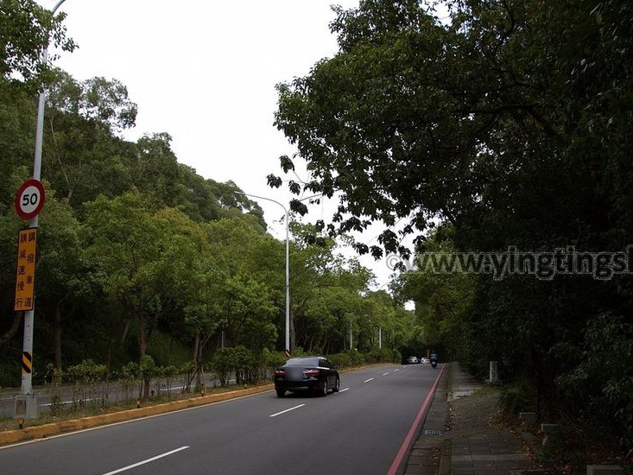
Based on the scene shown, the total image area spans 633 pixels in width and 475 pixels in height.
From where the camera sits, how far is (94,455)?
954 cm

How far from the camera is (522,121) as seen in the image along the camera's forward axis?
33.8 feet

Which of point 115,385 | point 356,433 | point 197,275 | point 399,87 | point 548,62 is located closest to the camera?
point 548,62

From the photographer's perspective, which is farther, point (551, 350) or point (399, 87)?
point (399, 87)

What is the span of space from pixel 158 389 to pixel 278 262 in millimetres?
18475

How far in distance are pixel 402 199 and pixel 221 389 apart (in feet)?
47.4

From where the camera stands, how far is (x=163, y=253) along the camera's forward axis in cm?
2432

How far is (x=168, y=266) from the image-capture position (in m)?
23.9

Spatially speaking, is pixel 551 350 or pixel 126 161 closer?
pixel 551 350

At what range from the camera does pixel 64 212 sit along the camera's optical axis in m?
29.7

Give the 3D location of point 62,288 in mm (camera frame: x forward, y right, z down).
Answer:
(32937, -13621, 2760)

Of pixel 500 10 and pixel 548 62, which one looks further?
pixel 500 10

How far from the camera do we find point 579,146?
5.00 meters

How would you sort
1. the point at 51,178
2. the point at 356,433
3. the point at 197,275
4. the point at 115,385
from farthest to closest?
the point at 51,178, the point at 197,275, the point at 115,385, the point at 356,433

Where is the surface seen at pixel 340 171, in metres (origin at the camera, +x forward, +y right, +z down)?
(10.10, 0.39, -1.07)

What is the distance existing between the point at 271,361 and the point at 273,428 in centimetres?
1597

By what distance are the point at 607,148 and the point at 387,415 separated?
1301 cm

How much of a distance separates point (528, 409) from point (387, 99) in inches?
322

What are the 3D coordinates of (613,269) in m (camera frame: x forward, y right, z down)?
(7.19, 3.43, 0.38)

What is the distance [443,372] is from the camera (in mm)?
47119

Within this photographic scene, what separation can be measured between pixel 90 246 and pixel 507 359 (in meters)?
22.3

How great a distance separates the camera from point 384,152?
395 inches

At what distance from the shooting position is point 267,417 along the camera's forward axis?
15.0 meters
